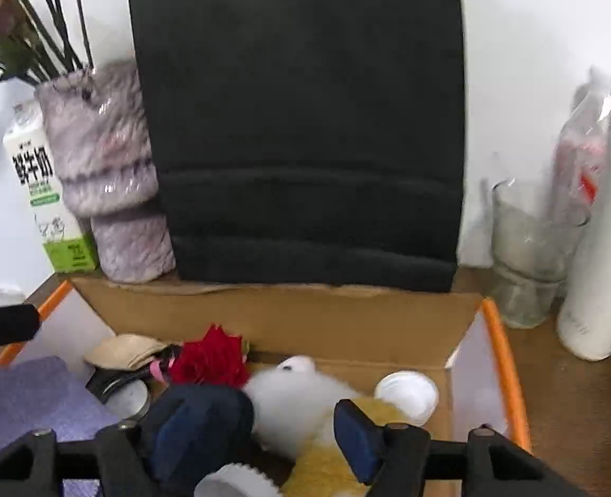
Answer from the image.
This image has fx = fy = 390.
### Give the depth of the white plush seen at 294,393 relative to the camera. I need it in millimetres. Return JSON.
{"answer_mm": 204}

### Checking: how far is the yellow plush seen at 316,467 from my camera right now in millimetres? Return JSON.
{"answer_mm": 162}

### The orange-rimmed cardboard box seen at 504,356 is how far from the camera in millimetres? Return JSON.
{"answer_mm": 189}

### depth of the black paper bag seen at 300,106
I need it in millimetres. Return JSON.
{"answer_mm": 267}

